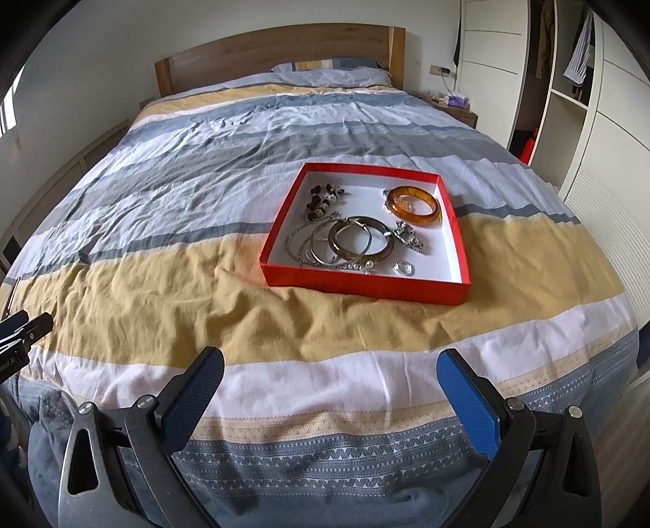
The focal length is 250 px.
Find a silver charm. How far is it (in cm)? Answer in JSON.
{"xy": [405, 233], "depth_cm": 29.3}
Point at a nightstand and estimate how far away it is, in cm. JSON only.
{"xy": [466, 116], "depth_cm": 131.3}
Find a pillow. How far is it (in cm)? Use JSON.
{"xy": [330, 63], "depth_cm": 121.7}
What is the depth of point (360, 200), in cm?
34.2
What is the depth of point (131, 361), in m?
0.19
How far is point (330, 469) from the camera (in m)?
0.13
